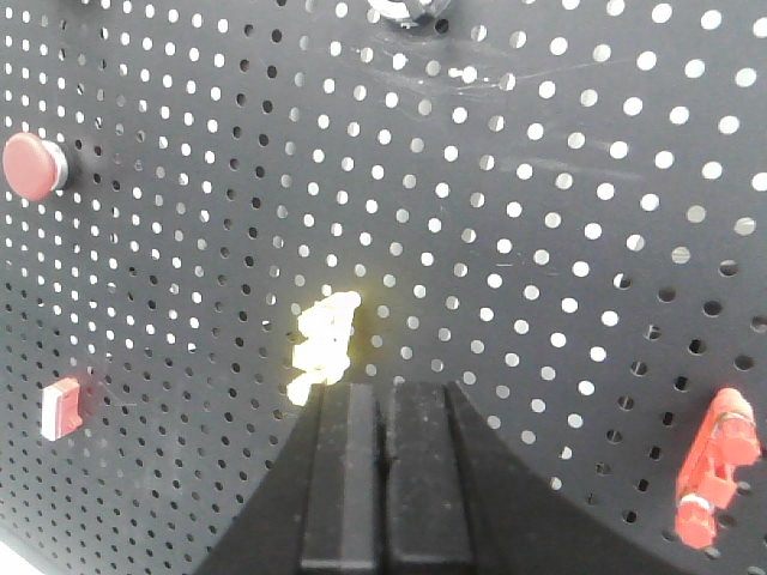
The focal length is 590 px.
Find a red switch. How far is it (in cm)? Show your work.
Position in the image: (36, 168)
Edge pixels: (35, 135), (35, 200)
Span in the image = 200 - 135 = 65 px
Real span ≈ 3.7 cm
Distance = focal length · real span / span in the image = 590 · 3.7 / 65 = 33.6 cm
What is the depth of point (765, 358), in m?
0.226
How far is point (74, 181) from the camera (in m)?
0.366
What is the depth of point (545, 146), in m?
0.243
